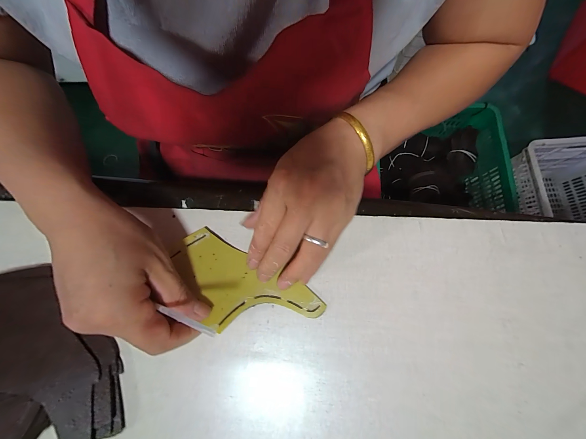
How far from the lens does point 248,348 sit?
0.707ft

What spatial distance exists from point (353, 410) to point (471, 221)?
0.204 meters

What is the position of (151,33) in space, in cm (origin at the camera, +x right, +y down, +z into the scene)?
(-8.9, -11.7, 15.6)

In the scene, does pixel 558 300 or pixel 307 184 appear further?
pixel 558 300

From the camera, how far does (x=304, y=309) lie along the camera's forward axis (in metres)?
0.221

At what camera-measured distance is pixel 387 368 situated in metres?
0.216

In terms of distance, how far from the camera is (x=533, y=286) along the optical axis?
0.775 ft

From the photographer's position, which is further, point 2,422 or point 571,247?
point 571,247

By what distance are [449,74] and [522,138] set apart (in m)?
1.263

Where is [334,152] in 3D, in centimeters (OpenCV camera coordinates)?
(3.3, -5.4, 20.0)

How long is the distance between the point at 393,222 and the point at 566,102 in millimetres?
1500

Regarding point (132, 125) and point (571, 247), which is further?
point (571, 247)

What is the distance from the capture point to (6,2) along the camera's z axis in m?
0.163

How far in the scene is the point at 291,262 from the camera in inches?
7.90

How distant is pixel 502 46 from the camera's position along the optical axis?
0.230 m

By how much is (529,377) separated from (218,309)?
273mm

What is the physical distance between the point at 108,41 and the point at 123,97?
0.132 feet

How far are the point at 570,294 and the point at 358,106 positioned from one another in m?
0.266

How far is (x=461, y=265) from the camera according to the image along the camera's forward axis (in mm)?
236

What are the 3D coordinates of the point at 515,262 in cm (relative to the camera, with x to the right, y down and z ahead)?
(21.4, 4.1, 24.0)

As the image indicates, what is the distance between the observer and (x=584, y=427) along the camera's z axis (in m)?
0.207
